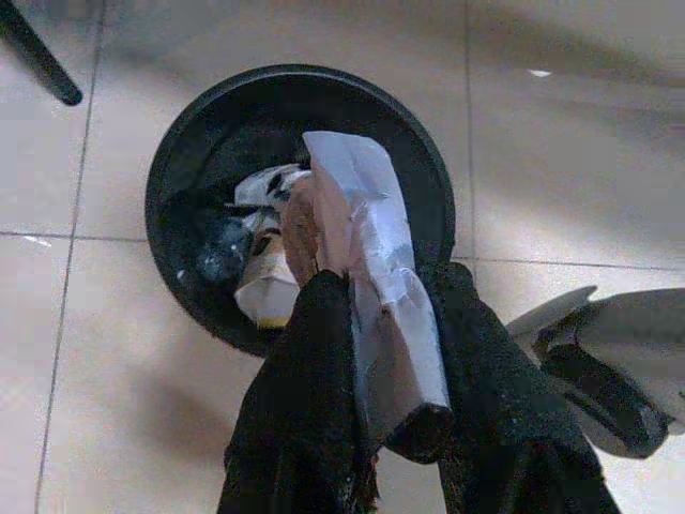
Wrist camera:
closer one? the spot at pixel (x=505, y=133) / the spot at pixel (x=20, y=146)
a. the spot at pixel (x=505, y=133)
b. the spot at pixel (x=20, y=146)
b
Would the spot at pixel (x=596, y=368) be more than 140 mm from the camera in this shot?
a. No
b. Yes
b
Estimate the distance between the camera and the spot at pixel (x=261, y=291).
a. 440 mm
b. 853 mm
a
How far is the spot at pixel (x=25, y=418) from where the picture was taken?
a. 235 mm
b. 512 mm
b
